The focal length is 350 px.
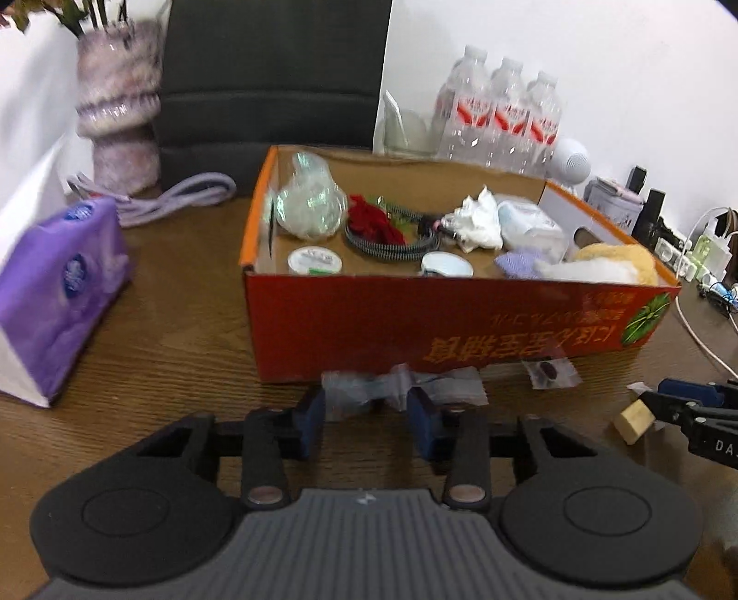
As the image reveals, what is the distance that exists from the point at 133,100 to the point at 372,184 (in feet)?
1.010

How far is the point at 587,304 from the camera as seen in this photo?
0.571 ft

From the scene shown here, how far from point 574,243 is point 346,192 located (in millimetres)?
255

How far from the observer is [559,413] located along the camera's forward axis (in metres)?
0.176

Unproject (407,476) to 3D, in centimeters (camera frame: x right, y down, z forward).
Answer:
(1.8, 7.5, 14.2)

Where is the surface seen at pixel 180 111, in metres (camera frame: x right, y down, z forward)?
(-0.206, -0.218, 0.293)

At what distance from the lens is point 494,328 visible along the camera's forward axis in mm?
171

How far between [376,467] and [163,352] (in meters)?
0.135

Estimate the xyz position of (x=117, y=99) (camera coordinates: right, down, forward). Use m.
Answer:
(-0.290, -0.243, 0.264)

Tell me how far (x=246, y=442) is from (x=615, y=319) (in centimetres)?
23.2

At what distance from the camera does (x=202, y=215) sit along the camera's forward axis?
0.312 metres

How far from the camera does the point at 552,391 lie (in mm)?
189

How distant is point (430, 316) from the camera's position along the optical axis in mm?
155

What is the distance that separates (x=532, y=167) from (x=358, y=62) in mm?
312

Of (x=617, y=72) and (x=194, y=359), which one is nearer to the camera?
(x=194, y=359)

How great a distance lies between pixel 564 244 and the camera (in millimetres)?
305

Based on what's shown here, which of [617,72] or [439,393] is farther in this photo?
[617,72]

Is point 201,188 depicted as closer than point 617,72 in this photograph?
Yes

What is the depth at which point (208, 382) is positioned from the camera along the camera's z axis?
0.543 ft

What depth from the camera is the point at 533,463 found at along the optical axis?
0.070 metres

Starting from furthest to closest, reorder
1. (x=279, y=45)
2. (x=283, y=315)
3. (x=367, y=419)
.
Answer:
(x=279, y=45) > (x=367, y=419) > (x=283, y=315)

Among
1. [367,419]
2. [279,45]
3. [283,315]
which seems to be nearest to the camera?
[283,315]

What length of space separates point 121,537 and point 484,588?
0.060m
